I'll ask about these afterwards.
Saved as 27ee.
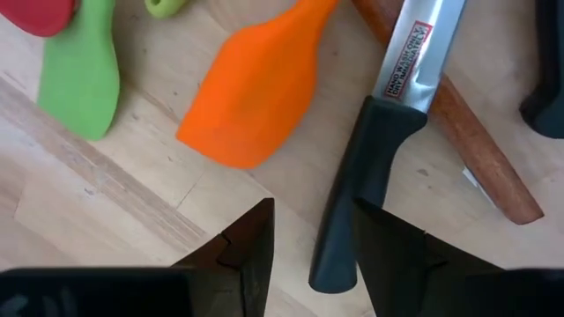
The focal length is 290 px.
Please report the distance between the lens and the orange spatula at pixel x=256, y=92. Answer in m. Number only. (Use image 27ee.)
0.104
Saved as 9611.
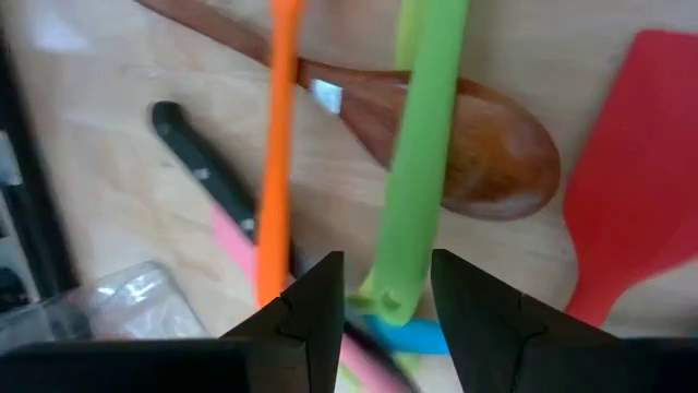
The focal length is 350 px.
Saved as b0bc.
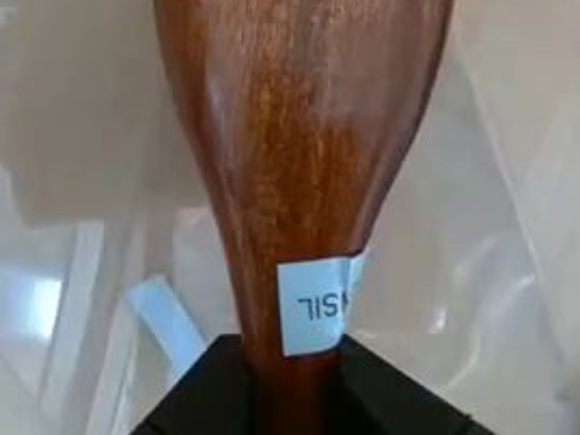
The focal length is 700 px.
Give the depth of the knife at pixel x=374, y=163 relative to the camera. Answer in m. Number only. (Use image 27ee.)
0.111
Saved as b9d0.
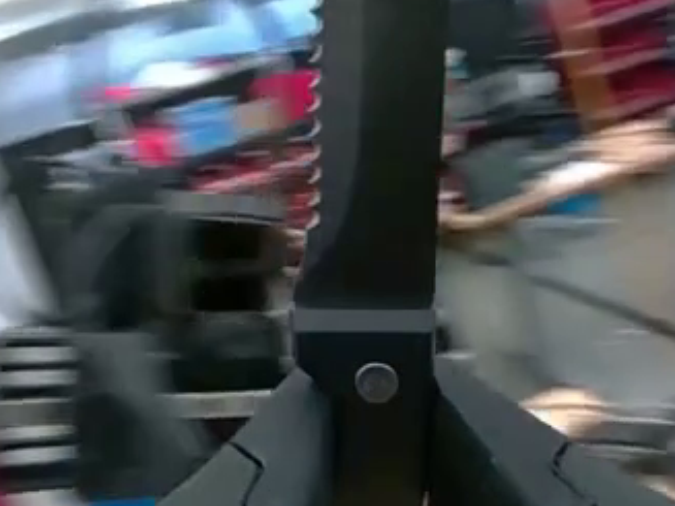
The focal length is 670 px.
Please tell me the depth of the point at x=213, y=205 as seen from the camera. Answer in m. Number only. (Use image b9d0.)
0.285
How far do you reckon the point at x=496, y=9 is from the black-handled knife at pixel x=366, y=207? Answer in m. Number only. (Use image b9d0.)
4.565
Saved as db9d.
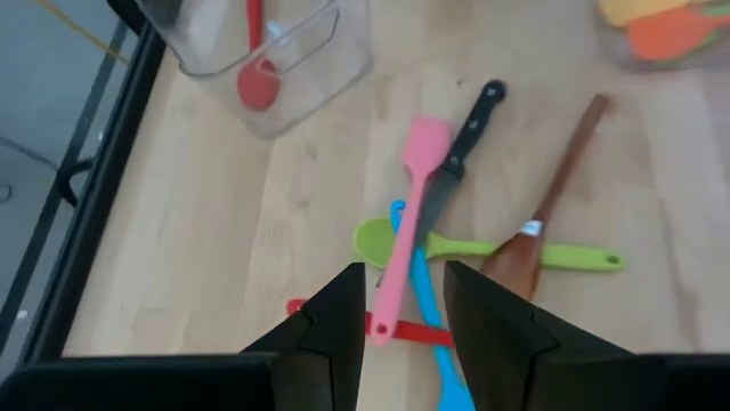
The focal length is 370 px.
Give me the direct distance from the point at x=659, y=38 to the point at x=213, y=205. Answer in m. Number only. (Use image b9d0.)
4.641
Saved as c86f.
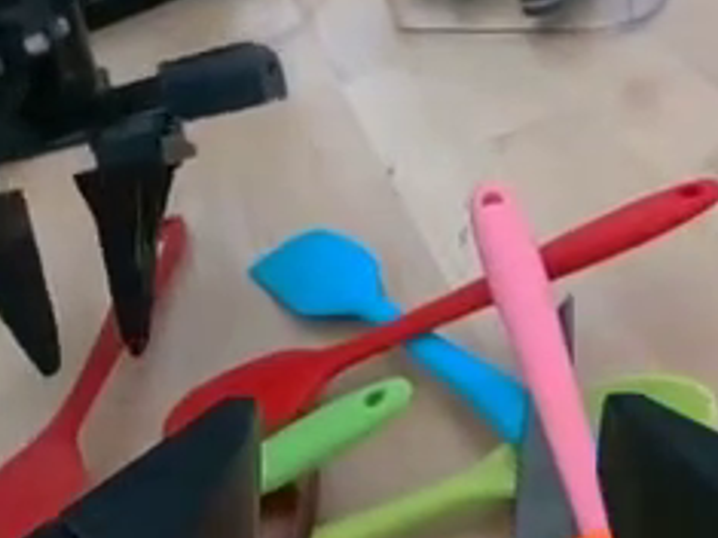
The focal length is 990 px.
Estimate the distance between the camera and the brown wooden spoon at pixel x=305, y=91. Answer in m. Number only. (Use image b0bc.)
0.082
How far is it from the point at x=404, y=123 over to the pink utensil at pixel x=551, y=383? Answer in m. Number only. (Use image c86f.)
0.221
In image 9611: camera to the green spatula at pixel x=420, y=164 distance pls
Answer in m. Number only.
0.105
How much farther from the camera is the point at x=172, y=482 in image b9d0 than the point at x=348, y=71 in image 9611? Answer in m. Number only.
0.077
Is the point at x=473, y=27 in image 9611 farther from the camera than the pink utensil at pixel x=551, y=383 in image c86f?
no
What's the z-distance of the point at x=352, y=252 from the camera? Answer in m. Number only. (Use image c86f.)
0.398
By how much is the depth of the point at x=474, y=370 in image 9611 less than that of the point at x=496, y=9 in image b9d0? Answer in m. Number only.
4.198
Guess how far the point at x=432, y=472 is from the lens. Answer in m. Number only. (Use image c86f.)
0.308
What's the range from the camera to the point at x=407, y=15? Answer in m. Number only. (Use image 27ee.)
0.089
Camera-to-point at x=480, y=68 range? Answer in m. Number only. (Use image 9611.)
0.115
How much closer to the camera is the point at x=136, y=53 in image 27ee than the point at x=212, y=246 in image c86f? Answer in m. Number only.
0.317
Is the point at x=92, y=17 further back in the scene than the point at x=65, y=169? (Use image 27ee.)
no
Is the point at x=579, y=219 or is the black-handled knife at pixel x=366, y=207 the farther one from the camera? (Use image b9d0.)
point at x=579, y=219
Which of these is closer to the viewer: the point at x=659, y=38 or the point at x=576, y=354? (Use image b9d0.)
point at x=576, y=354
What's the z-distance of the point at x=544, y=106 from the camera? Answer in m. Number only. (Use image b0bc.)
0.176
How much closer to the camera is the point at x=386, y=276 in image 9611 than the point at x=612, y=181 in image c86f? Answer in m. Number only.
0.271
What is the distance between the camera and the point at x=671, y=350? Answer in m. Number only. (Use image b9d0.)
2.676
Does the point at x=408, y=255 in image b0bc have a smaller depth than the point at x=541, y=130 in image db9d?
yes
